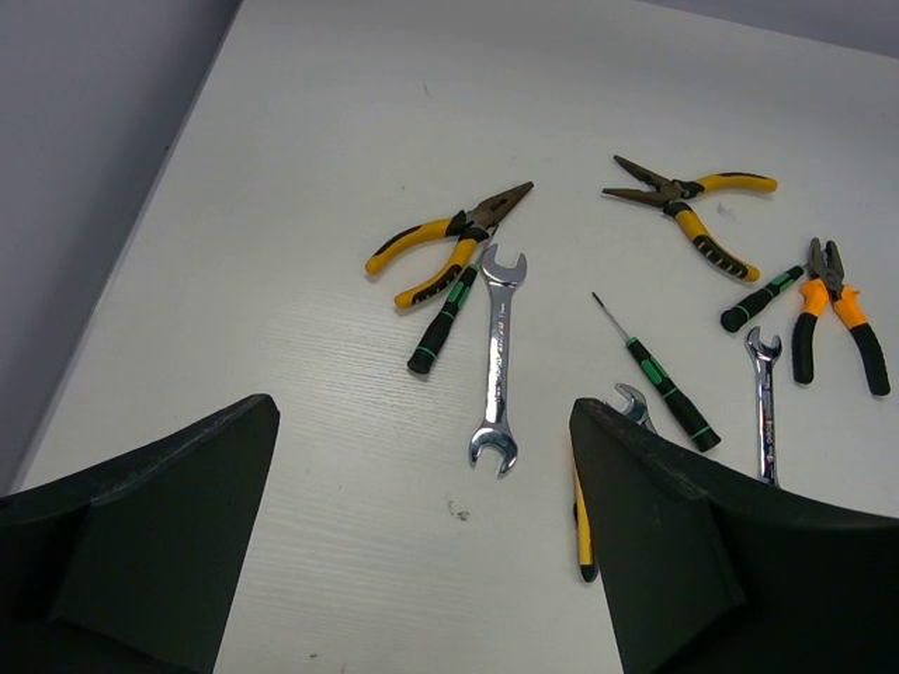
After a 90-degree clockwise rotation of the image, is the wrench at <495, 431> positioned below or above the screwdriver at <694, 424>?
above
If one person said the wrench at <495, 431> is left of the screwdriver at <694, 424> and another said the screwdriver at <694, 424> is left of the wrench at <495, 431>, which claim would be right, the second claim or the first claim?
the first claim
